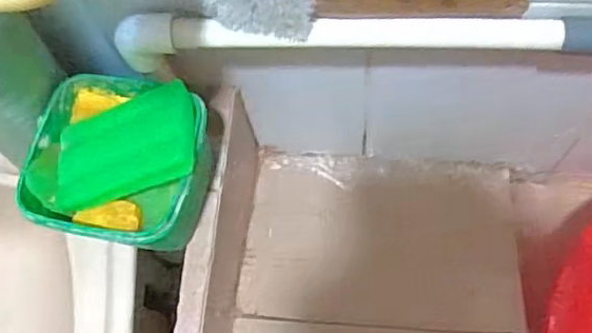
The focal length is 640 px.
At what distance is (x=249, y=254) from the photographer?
61.9 cm

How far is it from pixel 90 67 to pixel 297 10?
18.2 centimetres

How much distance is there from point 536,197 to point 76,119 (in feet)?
1.61

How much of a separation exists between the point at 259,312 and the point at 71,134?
0.755 feet

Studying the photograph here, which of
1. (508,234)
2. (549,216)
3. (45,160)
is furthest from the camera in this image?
(549,216)

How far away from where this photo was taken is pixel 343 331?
576 millimetres

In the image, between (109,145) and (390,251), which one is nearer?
(109,145)

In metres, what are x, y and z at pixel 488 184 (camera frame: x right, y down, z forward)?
(0.196, 0.019, 0.647)

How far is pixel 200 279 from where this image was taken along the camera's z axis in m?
0.49

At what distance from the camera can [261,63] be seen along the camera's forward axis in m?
0.55

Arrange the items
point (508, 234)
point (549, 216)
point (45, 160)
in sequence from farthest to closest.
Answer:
point (549, 216) > point (508, 234) > point (45, 160)

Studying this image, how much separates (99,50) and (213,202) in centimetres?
14.4

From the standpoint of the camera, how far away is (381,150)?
2.197ft

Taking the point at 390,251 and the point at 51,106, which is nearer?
the point at 51,106

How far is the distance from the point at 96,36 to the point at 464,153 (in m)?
0.38

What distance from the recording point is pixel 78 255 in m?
0.52

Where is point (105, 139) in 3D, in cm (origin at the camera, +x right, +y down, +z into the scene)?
(-13.4, -1.9, 46.2)

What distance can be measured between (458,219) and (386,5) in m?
0.29

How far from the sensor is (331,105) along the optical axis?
668 millimetres

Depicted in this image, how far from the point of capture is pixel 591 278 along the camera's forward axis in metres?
0.58

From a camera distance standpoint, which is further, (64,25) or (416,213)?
(416,213)

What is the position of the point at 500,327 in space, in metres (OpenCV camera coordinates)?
(0.180, 0.141, 0.560)

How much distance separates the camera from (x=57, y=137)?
1.541 ft
